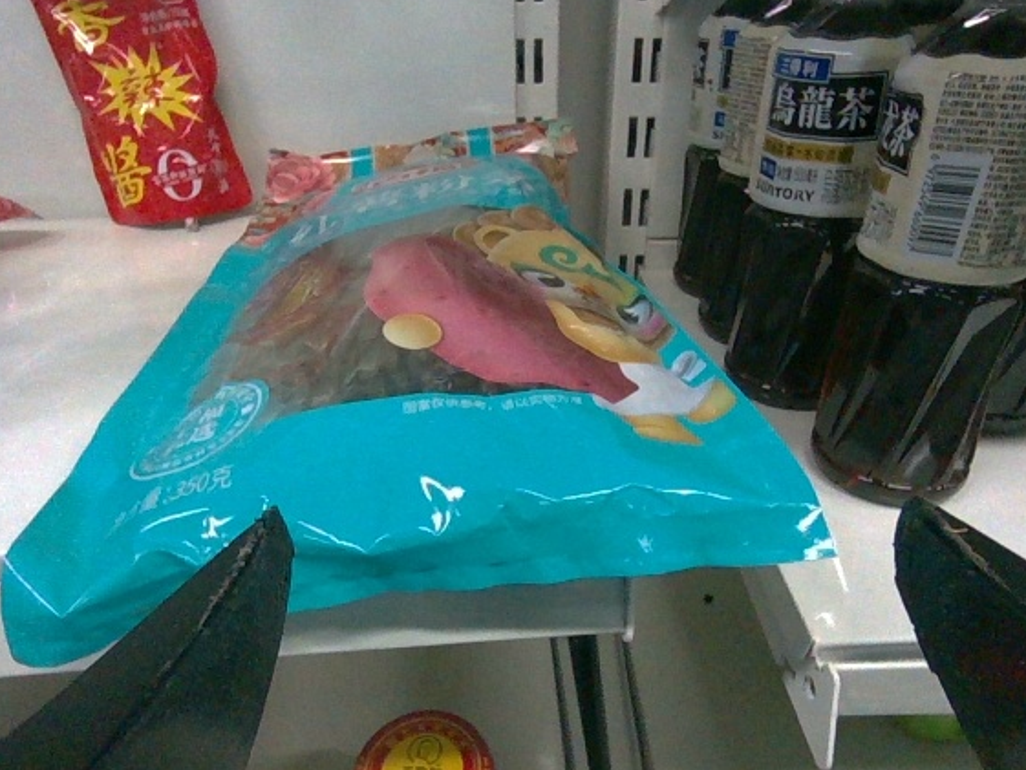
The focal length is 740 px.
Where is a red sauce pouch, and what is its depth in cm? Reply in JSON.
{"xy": [125, 90], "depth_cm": 44.9}
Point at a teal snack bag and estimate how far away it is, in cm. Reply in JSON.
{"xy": [416, 419], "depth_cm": 20.7}
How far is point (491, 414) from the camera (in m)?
0.210
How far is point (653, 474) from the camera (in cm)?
19.3
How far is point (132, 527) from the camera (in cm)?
19.1
